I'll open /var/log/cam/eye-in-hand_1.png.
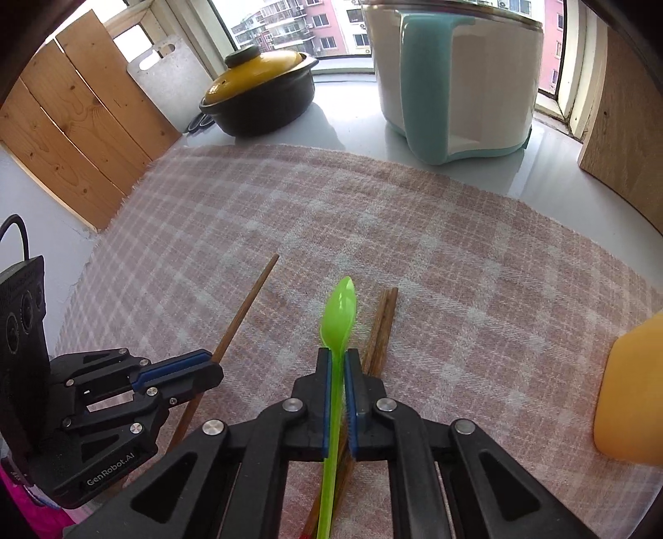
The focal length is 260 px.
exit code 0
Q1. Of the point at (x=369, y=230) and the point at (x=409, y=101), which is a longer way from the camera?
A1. the point at (x=369, y=230)

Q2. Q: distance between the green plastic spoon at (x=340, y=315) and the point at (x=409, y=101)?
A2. 141 mm

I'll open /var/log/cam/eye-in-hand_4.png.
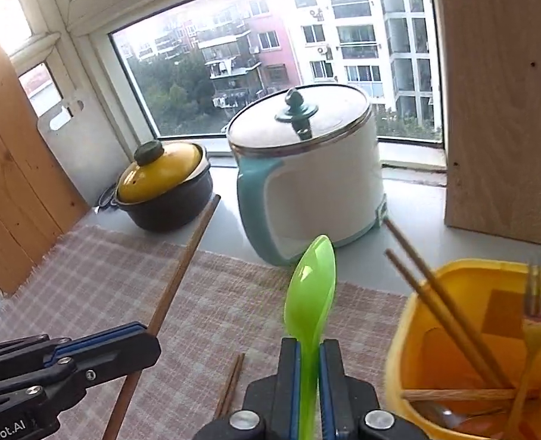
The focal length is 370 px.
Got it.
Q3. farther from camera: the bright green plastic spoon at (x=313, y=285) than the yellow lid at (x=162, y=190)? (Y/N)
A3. N

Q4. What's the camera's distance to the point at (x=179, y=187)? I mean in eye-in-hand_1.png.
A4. 295 mm

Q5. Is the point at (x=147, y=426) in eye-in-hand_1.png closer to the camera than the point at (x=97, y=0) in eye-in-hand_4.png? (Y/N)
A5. Y

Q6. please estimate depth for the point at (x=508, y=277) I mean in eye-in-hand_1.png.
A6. 145 mm

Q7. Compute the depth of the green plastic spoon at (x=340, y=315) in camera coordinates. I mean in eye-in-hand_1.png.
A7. 124 mm

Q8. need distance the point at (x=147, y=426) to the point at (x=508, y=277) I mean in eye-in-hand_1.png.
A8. 234 mm

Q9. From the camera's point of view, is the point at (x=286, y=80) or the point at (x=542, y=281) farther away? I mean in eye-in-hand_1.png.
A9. the point at (x=286, y=80)

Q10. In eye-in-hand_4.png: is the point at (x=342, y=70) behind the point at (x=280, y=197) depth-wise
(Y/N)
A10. Y

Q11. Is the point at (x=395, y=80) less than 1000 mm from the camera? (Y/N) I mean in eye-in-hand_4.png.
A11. Y

